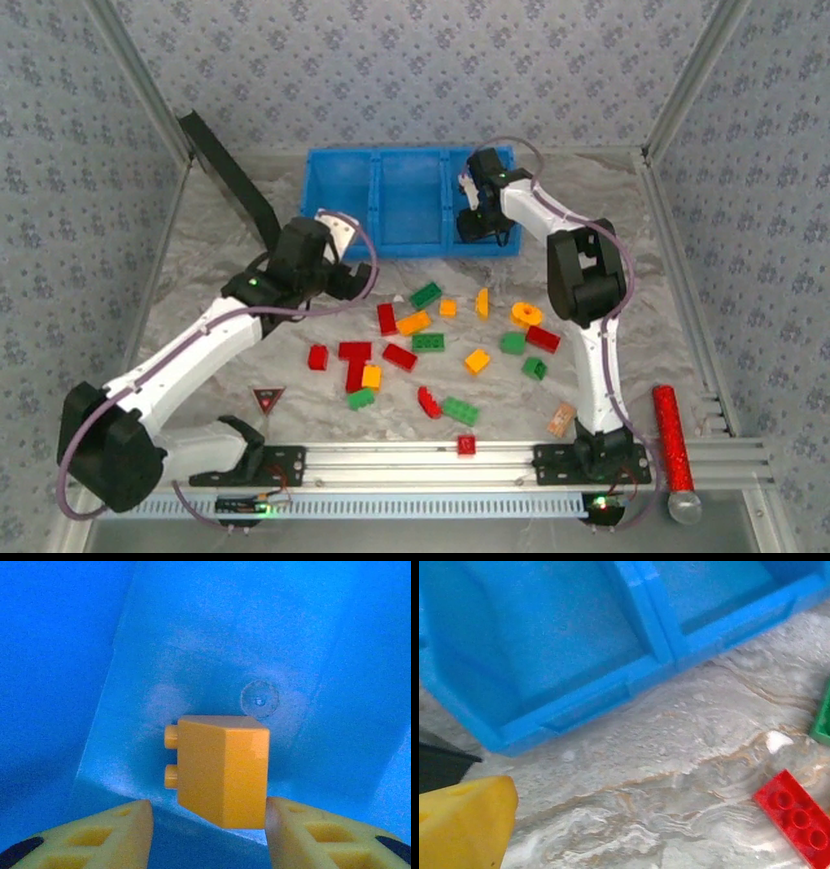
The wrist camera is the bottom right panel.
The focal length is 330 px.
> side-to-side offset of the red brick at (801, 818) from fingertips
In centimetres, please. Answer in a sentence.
To be in line with the red brick at (801, 818), the fingertips should slide 9.2 centimetres to the right.
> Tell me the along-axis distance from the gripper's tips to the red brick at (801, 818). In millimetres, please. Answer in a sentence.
The approach depth from the fingertips to the red brick at (801, 818) is about 96 millimetres.
